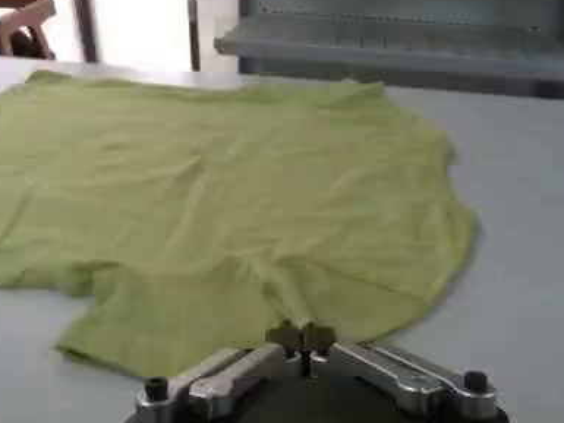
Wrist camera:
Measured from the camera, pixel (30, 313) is 306 millimetres away.
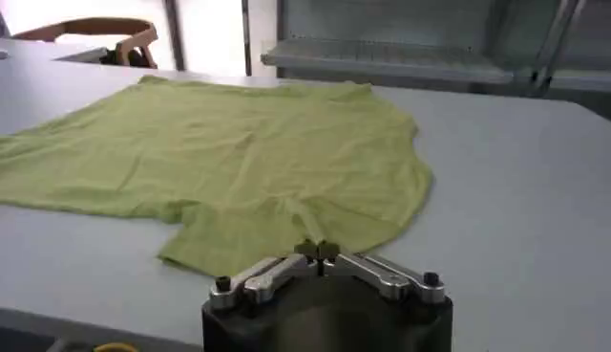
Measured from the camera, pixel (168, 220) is 293 millimetres away.
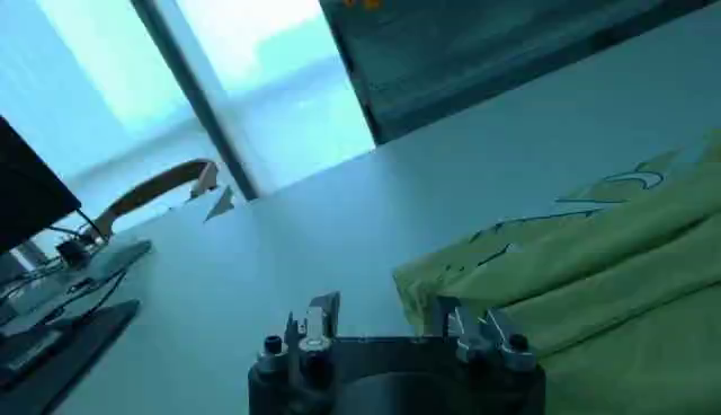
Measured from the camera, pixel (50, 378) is 367 millimetres away.
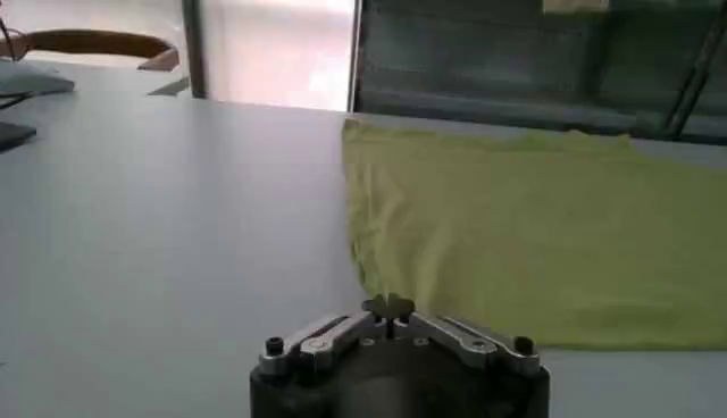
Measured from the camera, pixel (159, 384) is 261 millimetres away.
